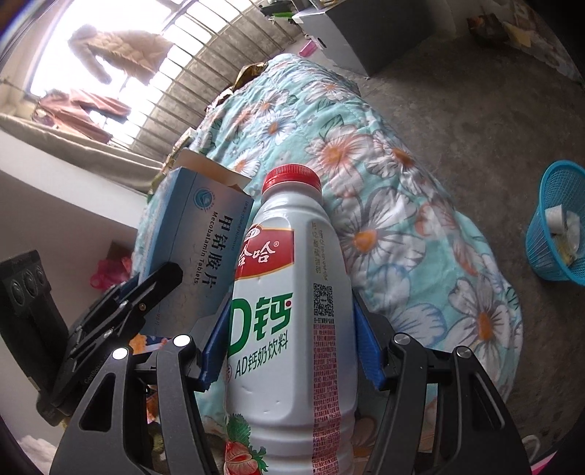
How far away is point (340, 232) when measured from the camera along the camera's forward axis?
136mm

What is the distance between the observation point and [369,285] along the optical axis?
114 millimetres

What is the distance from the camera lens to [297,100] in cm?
21.3

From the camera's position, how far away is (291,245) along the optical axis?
0.093m

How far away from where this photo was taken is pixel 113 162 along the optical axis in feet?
3.425

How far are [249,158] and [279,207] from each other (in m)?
0.143

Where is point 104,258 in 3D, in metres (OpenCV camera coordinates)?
(-1.161, 0.103, 1.055)

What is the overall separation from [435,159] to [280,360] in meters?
0.740

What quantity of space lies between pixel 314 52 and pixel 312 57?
0.074 metres

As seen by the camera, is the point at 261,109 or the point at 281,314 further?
the point at 261,109

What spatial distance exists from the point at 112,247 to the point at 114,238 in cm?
8.1

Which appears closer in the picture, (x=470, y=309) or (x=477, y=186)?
(x=470, y=309)

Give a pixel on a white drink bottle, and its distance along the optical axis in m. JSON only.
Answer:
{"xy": [289, 292], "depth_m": 0.082}

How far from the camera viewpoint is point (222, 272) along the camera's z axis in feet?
0.563

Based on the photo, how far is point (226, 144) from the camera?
0.285 meters

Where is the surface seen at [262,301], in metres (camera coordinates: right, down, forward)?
(-0.010, 0.023, 0.083)

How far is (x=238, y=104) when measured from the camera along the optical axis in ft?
1.025

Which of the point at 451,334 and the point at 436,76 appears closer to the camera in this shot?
the point at 451,334
